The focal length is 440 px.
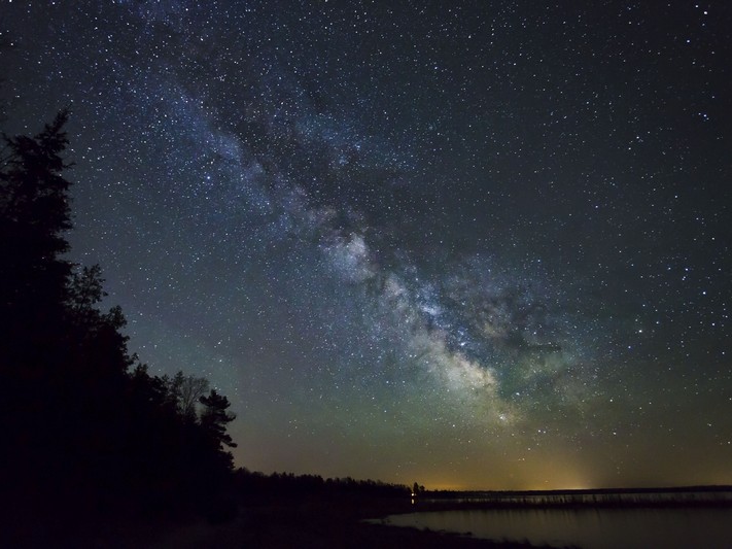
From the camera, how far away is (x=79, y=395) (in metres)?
17.1

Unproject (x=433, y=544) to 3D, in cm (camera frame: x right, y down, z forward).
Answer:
(461, 1838, 2978)

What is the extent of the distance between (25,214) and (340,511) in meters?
64.4

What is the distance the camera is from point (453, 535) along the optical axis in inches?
1539

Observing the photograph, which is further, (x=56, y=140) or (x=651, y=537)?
(x=651, y=537)

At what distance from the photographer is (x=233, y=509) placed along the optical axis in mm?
38551

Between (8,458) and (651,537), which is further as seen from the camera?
(651,537)

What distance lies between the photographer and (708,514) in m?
65.2

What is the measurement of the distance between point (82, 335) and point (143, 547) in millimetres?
11522

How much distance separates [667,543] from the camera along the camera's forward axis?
114 ft

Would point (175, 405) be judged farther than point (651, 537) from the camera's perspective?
Yes

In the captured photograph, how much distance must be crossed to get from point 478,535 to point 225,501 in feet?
78.2

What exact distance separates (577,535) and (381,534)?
2190cm

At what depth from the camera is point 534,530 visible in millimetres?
48547

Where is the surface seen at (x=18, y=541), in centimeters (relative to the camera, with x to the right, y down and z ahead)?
(-989, 757, 1229)

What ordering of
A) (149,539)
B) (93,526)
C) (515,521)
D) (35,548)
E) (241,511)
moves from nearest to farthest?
(35,548) < (93,526) < (149,539) < (241,511) < (515,521)

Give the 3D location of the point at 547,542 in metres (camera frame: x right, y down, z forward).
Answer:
(15.67, 23.19, 37.98)

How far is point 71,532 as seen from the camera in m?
15.5

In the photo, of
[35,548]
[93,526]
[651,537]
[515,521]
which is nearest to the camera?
[35,548]

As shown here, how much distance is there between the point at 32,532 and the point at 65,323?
8114 mm

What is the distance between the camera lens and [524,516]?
7247 centimetres

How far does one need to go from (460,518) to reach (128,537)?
194 ft

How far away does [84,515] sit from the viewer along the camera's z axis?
1734 cm
